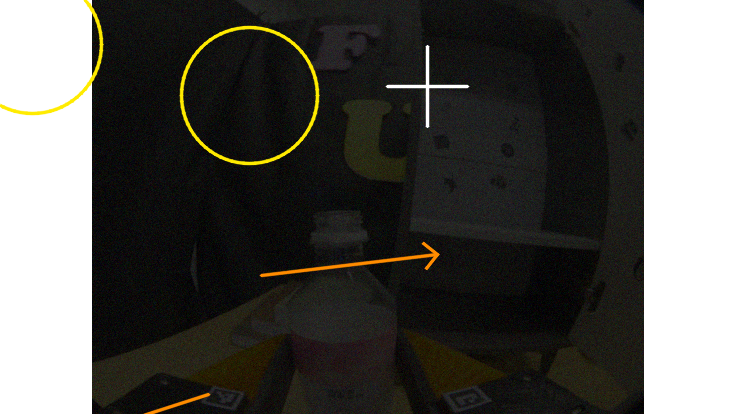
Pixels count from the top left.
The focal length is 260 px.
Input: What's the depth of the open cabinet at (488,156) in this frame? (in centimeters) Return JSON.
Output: {"estimate_cm": 63.5}
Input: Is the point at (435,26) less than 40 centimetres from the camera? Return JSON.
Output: {"estimate": false}
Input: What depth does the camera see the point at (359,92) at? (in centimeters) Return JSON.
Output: {"estimate_cm": 89.0}
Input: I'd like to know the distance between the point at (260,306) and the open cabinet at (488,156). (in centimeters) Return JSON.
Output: {"estimate_cm": 71.3}
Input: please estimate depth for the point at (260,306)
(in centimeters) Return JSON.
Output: {"estimate_cm": 50.5}
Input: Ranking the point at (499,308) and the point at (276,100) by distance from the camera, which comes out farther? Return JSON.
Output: {"estimate": "point at (276,100)"}
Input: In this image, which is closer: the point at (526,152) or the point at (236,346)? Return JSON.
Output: {"estimate": "point at (236,346)"}
